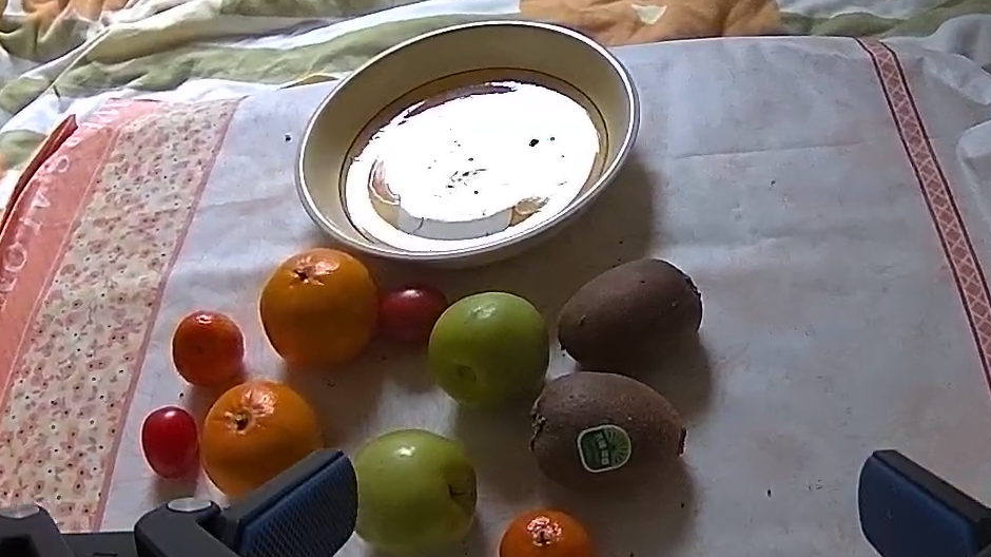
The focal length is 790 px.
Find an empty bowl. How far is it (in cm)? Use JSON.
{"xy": [470, 88], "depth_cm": 49.1}
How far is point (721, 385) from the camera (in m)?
0.36
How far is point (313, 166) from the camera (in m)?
0.43
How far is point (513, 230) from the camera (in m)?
0.42
